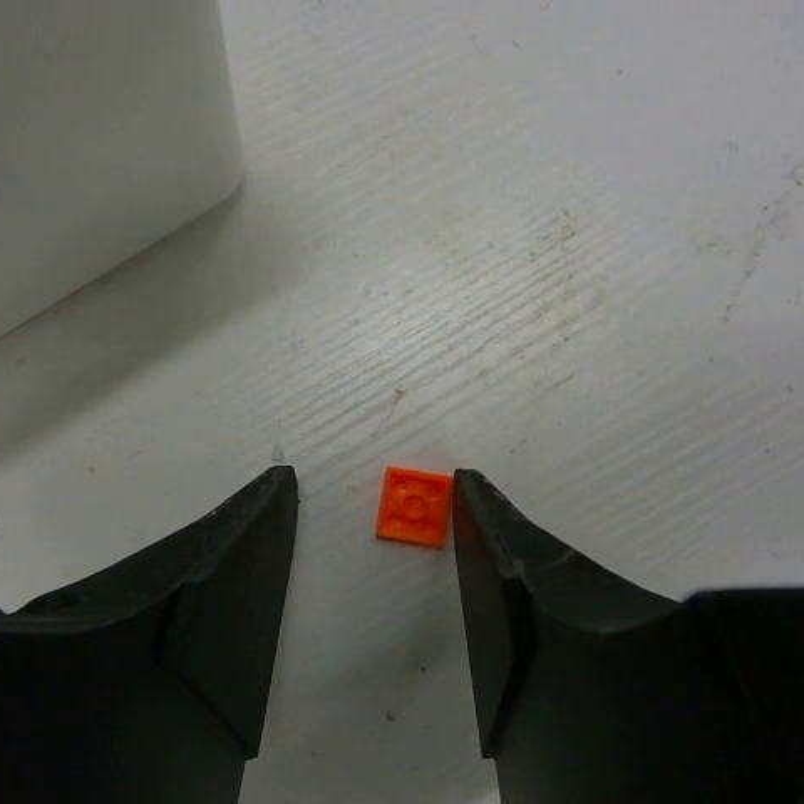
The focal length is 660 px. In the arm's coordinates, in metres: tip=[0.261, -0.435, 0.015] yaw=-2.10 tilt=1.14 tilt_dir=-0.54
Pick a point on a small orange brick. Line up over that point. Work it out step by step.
Small orange brick: at (414, 506)
Spot straight below the gripper: (383, 484)
Error right in the picture ≈ 0.007 m
Error up in the picture ≈ -0.005 m
Picture right, in the arm's axes = (cos(yaw), sin(yaw)) = (cos(-2.10), sin(-2.10)) = (-0.505, -0.863)
Picture up, in the arm's axes = (-sin(yaw), cos(yaw)) = (0.863, -0.505)
Move = error right · picture right + error up · picture up = 0.007 · (-0.505, -0.863) + (-0.005) · (0.863, -0.505) = (-0.008, -0.004) m
Goal = tip + move = (0.261, -0.435) + (-0.008, -0.004) = (0.253, -0.439) m
Length of the move = √((-0.008)² + (-0.004)²) = 0.009 m
Already lined up (within 0.02 m)? 0.009 < 0.02, so yes
